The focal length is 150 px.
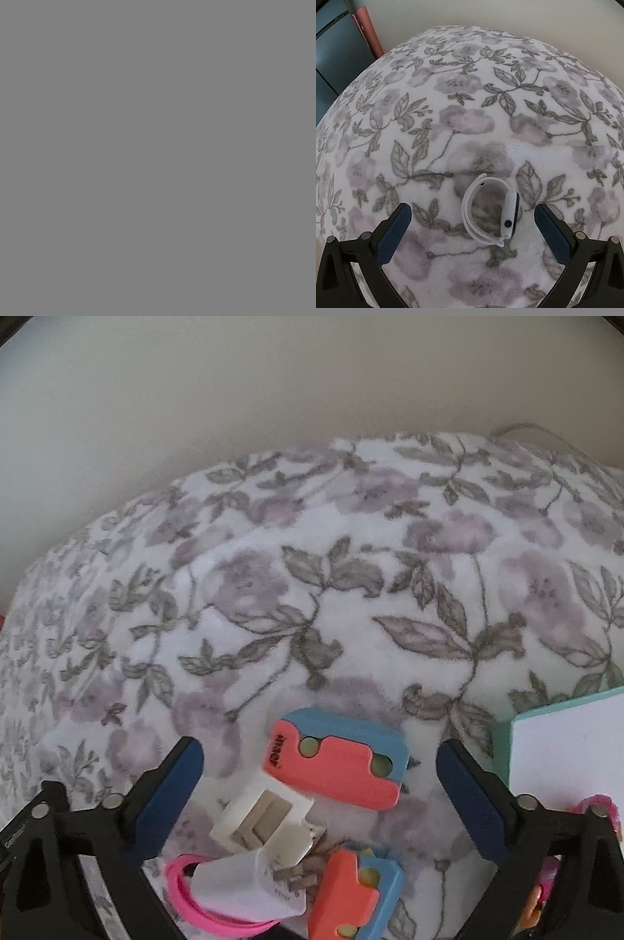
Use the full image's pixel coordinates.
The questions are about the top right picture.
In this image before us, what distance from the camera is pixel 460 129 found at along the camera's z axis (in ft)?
0.553

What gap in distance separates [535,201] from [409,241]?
5.27 inches

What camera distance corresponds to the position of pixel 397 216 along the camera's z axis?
0.272ft

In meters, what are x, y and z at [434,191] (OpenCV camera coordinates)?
(-0.036, 0.038, 0.141)

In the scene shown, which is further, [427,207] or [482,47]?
[482,47]

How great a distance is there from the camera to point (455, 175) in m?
0.145

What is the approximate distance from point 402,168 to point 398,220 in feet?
0.274

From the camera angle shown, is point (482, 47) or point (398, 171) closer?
point (398, 171)

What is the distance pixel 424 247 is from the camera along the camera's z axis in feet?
0.386

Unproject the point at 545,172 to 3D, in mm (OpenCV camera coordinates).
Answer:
(78, 18, 135)

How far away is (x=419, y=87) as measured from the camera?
0.215 metres

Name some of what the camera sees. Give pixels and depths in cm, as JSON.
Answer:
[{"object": "floral blanket", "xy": [472, 118], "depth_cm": 17.4}]

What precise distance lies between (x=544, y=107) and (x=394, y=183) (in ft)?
0.702

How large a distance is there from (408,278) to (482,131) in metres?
0.187

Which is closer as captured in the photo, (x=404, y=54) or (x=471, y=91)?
(x=471, y=91)

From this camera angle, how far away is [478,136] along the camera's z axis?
15.9 centimetres

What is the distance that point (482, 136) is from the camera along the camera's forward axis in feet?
0.522

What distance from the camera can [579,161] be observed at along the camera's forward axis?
128 millimetres
